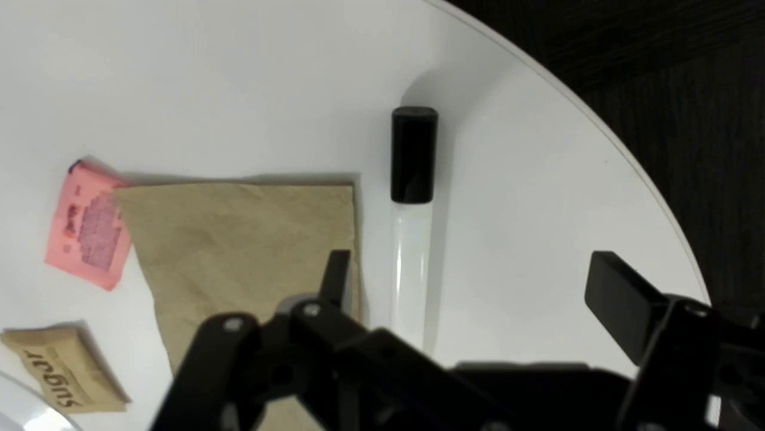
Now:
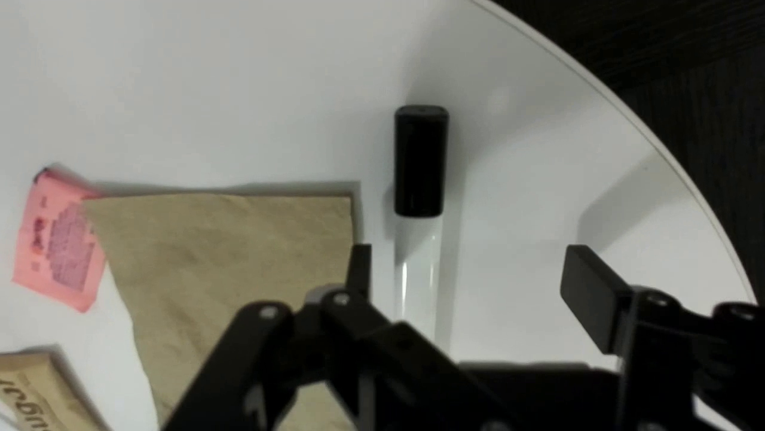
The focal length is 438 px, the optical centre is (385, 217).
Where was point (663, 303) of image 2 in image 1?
on the gripper
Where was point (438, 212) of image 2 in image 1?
[429, 199]
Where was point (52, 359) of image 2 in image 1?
[78, 334]
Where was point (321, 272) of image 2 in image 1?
[326, 252]
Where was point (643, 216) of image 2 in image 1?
[604, 203]
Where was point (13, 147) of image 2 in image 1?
[51, 141]
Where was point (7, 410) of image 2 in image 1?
[33, 382]
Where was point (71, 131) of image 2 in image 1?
[104, 128]
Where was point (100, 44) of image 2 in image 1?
[133, 51]
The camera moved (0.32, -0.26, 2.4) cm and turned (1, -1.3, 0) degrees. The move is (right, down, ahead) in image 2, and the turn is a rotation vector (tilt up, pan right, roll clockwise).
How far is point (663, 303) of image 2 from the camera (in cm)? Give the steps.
Same point in image 1: it moves with the camera, so can't triangulate
Depth ~ 11.8 cm
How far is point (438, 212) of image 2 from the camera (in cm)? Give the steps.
Same point in image 1: (429, 199)
Lens distortion: small
Without the rotation = (429, 199) rotated by (-1, 1.3, 0) degrees = (439, 207)
Parallax in y = 207 - 212 = -5 px, too small to triangulate
Depth ~ 15.0 cm
